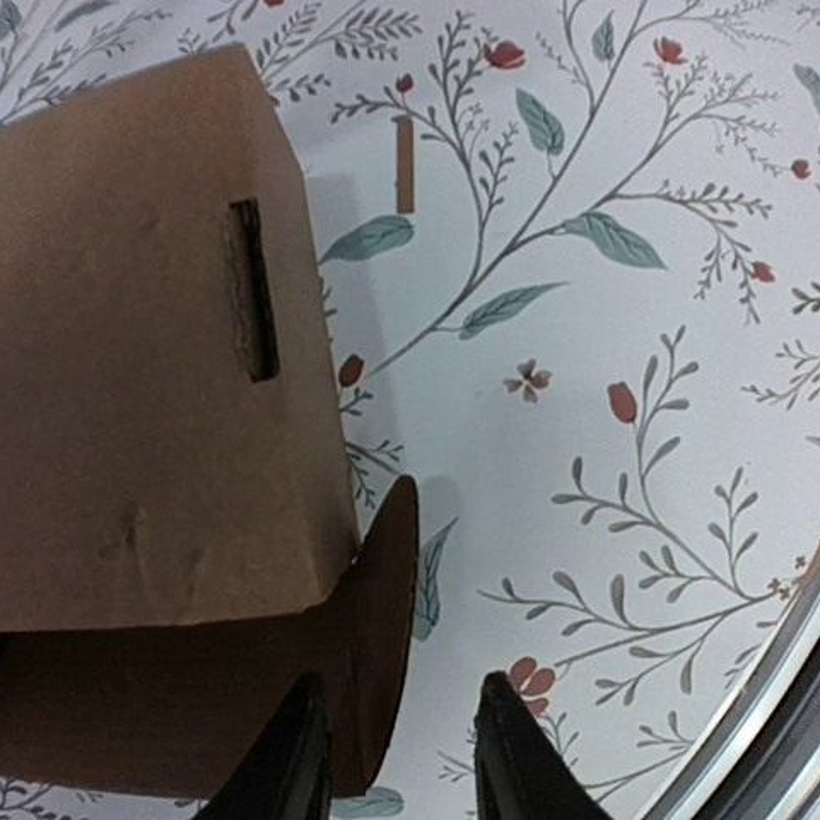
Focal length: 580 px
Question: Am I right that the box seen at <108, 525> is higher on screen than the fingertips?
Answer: Yes.

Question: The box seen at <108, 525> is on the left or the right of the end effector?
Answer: Left.

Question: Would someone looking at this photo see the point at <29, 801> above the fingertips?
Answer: No.

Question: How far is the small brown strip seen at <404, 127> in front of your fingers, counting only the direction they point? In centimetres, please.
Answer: 10.9 cm.

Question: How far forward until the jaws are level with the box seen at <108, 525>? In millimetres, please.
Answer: 6 mm.

